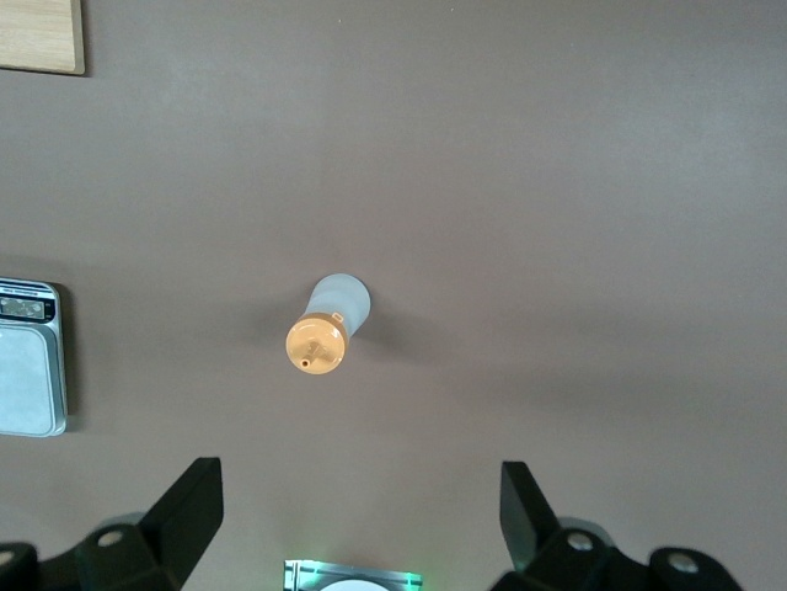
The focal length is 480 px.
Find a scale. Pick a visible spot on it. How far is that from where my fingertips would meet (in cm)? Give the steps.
Where the fingertips would meet: at (365, 471), depth: about 16.4 cm
Scale: at (33, 409), depth: about 58.5 cm
Forward = object depth - fingertip depth = 58.5 - 16.4 = 42.1 cm
Right of the fingertips: about -43.9 cm
Down from the fingertips: about 7.9 cm
Distance = sqrt(forward^2 + right^2 + down^2) = sqrt(42.1^2 + (-43.9)^2 + 7.9^2) = 61.3 cm
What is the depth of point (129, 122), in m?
0.532
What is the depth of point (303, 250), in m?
0.560
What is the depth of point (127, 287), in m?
0.579
